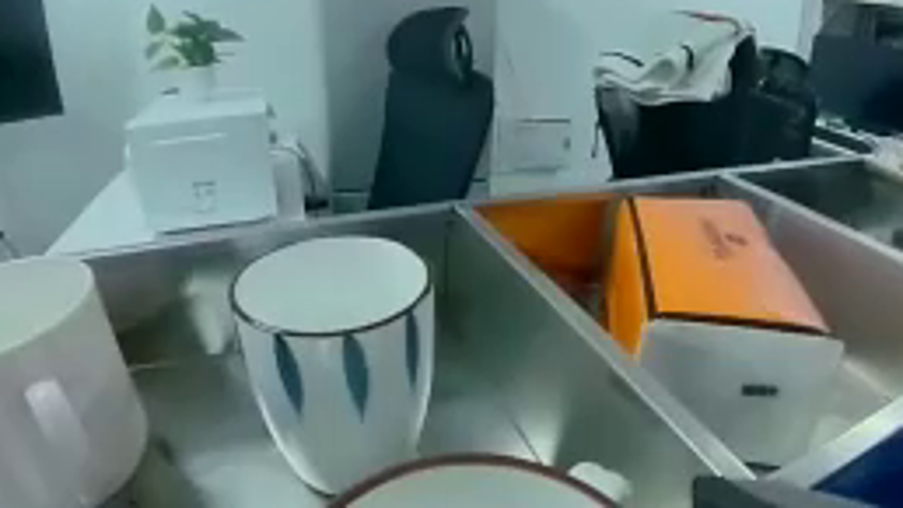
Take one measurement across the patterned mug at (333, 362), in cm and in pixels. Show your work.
Physical size ~ 6.9 cm
Edges: (251, 383), (431, 338)
Size in pixels = sqrt((431 - 251)**2 + (383 - 338)**2) = 186 px
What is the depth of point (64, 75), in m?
1.645
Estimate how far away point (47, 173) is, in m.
1.747
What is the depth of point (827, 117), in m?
2.128
